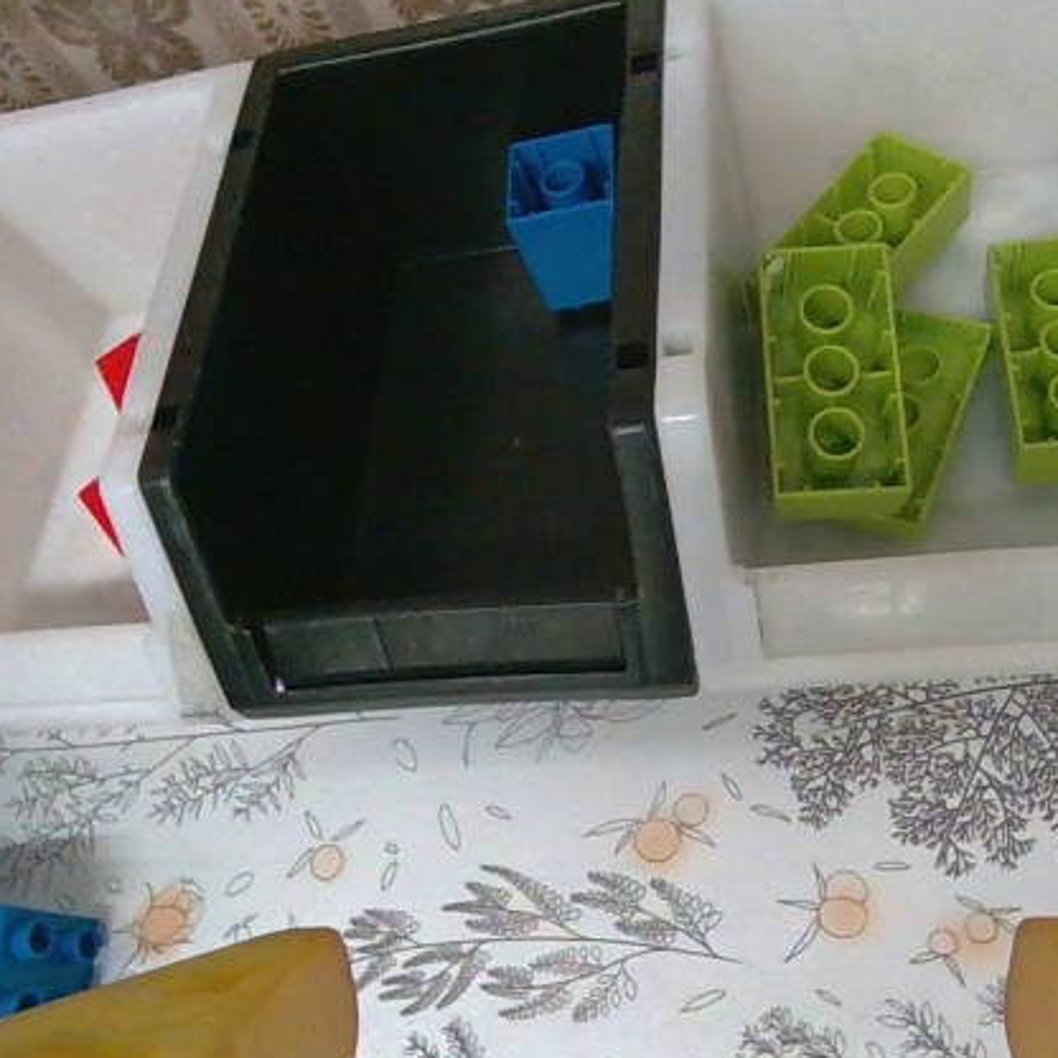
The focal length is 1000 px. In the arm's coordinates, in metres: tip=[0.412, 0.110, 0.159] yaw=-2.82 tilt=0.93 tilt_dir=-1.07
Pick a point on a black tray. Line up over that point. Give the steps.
Black tray: at (436, 654)
Where the gripper would land: (829, 1044)
Error right in the image ≈ -0.082 m
Error up in the image ≈ 0.085 m
Image right, in the arm's axes = (cos(yaw), sin(yaw)) = (cos(-2.82), sin(-2.82)) = (-0.949, -0.316)
Image up, in the arm's axes = (-sin(yaw), cos(yaw)) = (0.316, -0.949)
Move = error right × image right + error up × image up = -0.082 × (-0.949, -0.316) + 0.085 × (0.316, -0.949) = (0.105, -0.055) m
Target = tip + move = (0.412, 0.110) + (0.105, -0.055) = (0.517, 0.055) m
Length of the move = √(0.105² + (-0.055)²) = 0.119 m
Lined up before the move (within 0.02 m)? 0.119 ≥ 0.02, so no
